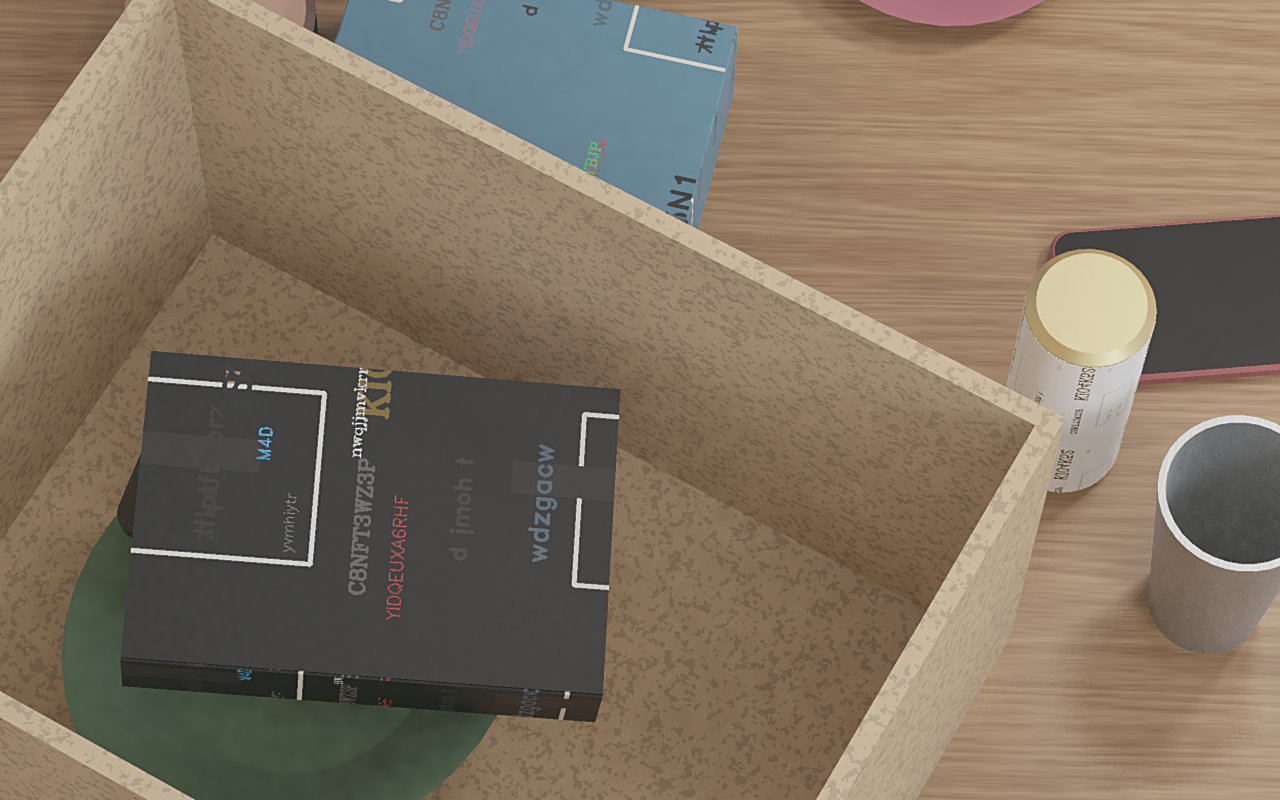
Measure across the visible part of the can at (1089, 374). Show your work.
Physical size ≈ 5.2 cm
Endpoints: (1013, 353), (1136, 388)
Size in the image = √((1136 - 1013)² + (388 - 353)²) = 128 px
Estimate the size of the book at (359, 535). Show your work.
Physical size ≈ 18.4 cm
Endpoints: (134, 518), (610, 555)
Size in the image = √((610 - 134)² + (555 - 518)²) = 477 px
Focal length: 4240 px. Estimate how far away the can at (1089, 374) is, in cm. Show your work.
Distance = focal length · physical size / size in the image = 4240 · 5.2 / 128 = 172.2 cm
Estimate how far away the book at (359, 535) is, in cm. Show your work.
Distance = focal length · physical size / size in the image = 4240 · 18.4 / 477 = 163.6 cm
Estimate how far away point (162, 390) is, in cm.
165.0
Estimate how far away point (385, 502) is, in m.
1.642
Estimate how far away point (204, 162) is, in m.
1.800
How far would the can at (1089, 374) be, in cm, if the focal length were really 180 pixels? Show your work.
Distance = focal length · physical size / size in the image = 180 · 5.2 / 128 = 7.3 cm
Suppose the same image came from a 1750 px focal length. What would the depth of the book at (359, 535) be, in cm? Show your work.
Distance = focal length · physical size / size in the image = 1750 · 18.4 / 477 = 67.5 cm
